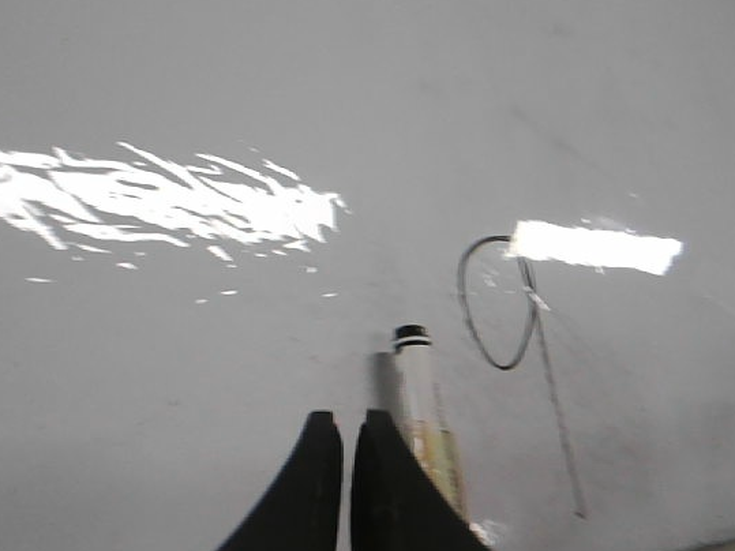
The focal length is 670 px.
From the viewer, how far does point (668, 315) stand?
1.318 feet

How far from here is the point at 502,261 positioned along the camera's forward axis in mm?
338

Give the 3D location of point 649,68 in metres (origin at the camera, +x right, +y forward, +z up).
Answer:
(0.206, 0.498, 0.151)

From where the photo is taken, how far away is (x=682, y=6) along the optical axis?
0.574 metres

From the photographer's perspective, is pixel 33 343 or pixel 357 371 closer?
pixel 33 343

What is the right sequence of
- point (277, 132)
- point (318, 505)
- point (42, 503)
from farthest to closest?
point (277, 132), point (42, 503), point (318, 505)

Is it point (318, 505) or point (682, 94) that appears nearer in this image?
point (318, 505)

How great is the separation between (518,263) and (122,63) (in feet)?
0.677

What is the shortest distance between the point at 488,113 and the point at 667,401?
7.26 inches

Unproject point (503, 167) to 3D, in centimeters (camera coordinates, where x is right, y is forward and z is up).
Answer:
(7.3, 36.3, 5.8)

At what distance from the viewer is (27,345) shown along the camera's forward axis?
0.212 metres

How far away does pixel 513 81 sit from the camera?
39.4 cm

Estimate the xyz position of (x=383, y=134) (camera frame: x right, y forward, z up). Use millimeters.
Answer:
(8, 323, 68)

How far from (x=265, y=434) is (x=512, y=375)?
5.02 inches

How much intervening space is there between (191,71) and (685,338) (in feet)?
1.027

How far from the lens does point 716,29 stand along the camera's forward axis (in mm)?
597

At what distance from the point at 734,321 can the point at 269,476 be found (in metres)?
0.342

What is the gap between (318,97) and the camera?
0.308 meters

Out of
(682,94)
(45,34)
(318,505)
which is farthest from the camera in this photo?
(682,94)

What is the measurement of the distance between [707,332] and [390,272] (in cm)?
23.5

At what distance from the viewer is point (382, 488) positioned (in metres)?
0.087

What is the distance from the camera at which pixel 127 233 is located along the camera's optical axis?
0.240 metres

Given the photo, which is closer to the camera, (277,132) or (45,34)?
(45,34)
